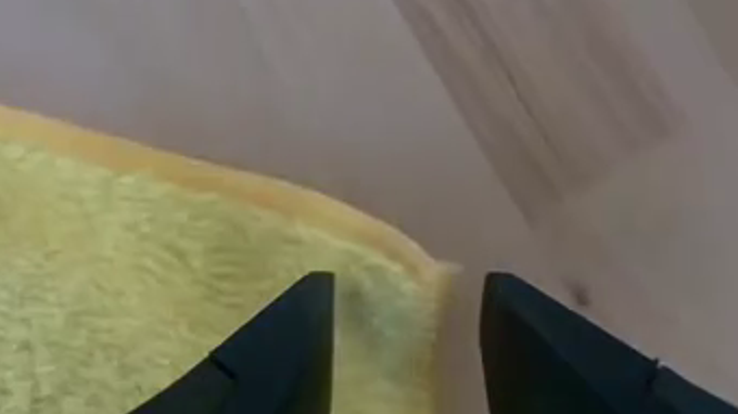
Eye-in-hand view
Depth reading at the spot at <170, 360>? A rough figure will do. Reply in plain English. -> The range from the camera to the spot at <170, 360> is 5 inches.
How long would a straight line from the spot at <589, 254> to the spot at <187, 79> be? A rough figure will do. Reply in plain English. -> The Euclidean distance from the spot at <589, 254> to the spot at <187, 79> measures 3 inches.
Along the viewing direction, how far away is the spot at <166, 70>? A rough figure will do. Reply in plain English. -> The distance from the camera to the spot at <166, 70> is 5 inches.
Is the spot at <550, 48> out past 10 inches from the camera? Return a boolean. -> False
From the spot at <170, 360>, how far is the spot at <550, 48>? A rough figure will do. Reply in plain English. -> In the real scene, the spot at <170, 360> and the spot at <550, 48> are separated by 3 inches, point to point.
